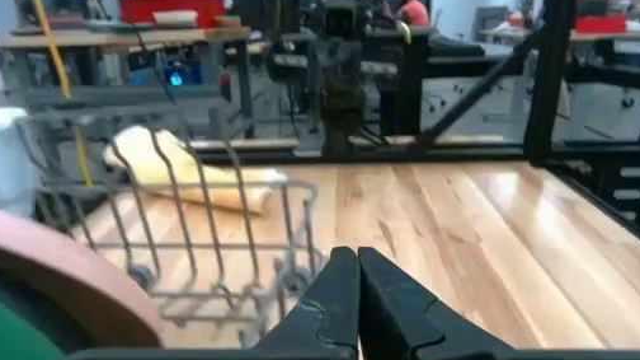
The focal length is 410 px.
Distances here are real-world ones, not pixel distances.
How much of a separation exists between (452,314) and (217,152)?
83.5 centimetres

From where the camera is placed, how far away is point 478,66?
51.86 inches

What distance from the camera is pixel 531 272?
43.6 centimetres

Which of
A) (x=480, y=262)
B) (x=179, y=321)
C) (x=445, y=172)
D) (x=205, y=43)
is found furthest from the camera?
(x=205, y=43)

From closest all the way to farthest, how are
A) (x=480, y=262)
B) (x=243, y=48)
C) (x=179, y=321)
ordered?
(x=179, y=321) → (x=480, y=262) → (x=243, y=48)

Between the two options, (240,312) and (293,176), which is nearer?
(240,312)

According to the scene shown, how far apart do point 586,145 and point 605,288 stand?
1.651 ft

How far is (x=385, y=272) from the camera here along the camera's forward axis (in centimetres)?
8.7

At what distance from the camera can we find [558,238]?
19.73 inches

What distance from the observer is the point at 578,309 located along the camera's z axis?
37.6cm

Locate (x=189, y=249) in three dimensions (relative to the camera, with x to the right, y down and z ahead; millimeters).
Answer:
(-150, 81, 472)

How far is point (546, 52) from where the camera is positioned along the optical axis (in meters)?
0.711

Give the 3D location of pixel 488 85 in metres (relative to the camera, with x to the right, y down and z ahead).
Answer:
(0.308, -0.171, 0.756)

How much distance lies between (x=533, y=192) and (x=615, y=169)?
28.4 centimetres

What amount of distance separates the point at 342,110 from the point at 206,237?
34.0cm

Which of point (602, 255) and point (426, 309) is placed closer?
point (426, 309)

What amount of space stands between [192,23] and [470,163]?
2293 mm

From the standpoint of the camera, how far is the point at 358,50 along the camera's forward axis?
567 millimetres

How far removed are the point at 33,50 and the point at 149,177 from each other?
8.889 feet

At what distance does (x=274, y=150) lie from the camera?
33.86 inches

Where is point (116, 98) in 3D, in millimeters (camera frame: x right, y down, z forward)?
(-1313, -522, 2675)

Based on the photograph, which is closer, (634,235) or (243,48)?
(634,235)

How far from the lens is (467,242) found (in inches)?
19.86
